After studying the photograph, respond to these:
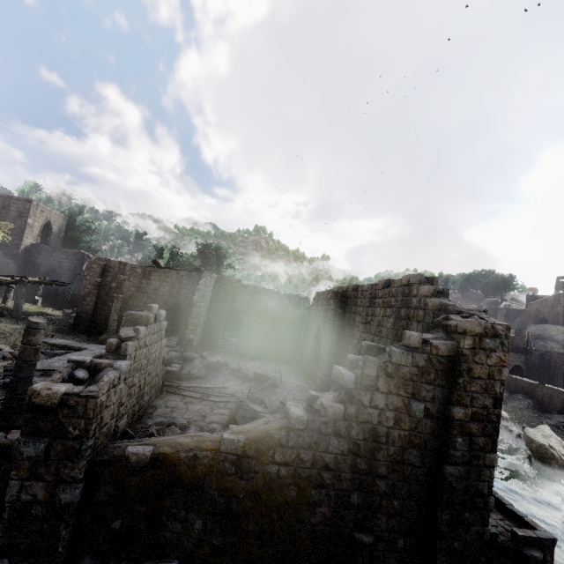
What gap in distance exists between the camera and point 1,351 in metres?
15.4

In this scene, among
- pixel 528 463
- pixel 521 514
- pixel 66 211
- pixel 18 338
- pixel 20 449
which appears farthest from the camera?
pixel 66 211

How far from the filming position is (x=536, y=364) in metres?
40.9

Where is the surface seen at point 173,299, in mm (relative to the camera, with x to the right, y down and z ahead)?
(-9908, 1564, 25672)

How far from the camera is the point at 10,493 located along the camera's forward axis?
5.70 m

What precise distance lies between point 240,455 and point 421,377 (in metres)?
4.98

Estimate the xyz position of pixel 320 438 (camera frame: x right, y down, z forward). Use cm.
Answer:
(95, 389, 701)

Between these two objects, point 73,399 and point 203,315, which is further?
point 203,315

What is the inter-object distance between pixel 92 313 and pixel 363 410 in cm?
2529

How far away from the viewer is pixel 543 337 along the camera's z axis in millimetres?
61094

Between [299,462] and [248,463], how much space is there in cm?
122

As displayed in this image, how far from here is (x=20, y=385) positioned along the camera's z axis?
870 centimetres

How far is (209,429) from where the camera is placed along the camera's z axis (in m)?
10.1

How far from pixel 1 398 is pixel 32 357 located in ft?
7.50

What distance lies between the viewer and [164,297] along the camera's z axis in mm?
25594

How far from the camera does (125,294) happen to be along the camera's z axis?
25.1 metres

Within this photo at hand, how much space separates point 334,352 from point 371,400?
951 cm

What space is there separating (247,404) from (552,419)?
36697 mm

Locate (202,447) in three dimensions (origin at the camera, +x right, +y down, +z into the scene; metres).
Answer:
(-1.90, 3.95, 6.73)

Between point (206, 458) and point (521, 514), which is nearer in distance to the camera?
point (206, 458)

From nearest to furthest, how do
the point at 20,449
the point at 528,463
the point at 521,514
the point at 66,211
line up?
the point at 20,449
the point at 521,514
the point at 528,463
the point at 66,211

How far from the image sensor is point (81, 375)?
668 cm

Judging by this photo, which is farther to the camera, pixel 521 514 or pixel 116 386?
pixel 521 514
